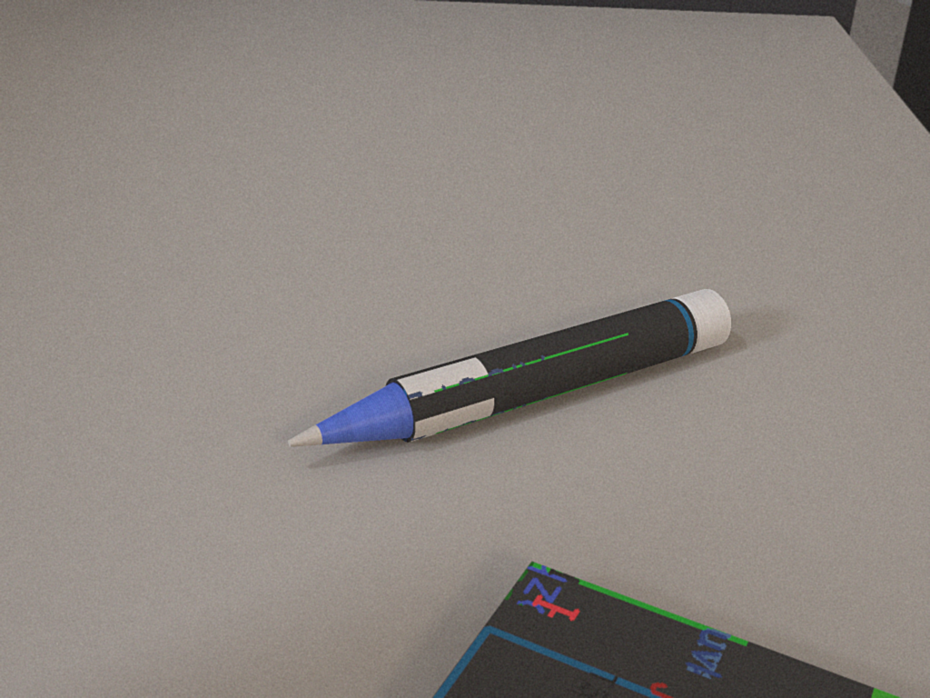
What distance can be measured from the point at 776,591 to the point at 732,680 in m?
0.05

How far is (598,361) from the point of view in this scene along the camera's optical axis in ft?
1.11

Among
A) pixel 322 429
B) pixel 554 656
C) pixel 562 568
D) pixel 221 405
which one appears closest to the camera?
pixel 554 656

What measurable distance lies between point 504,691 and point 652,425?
0.395ft

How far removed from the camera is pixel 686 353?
1.177ft

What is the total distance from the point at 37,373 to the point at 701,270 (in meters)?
0.22

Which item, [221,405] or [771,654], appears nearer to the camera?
[771,654]

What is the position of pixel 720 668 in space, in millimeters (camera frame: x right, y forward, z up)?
(52, 237, -64)

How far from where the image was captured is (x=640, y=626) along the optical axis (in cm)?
24.6

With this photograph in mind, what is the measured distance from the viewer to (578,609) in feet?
0.82

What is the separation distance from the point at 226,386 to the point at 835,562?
0.17 metres

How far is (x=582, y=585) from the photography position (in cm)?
25.6

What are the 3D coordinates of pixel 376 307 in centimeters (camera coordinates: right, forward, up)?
(-2.9, 38.6, 1.4)

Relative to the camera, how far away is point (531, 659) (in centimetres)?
23.7

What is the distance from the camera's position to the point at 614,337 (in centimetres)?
34.2

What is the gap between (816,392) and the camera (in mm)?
350

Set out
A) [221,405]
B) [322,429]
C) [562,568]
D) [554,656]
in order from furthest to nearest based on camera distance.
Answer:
[221,405] > [322,429] > [562,568] > [554,656]

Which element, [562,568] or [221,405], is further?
[221,405]

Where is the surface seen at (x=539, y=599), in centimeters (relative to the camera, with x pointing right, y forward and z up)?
(1.6, 25.2, -5.4)

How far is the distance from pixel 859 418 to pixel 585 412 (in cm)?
7.9

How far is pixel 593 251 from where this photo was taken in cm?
42.6

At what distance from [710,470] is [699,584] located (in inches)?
1.82

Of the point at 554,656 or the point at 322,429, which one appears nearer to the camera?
the point at 554,656
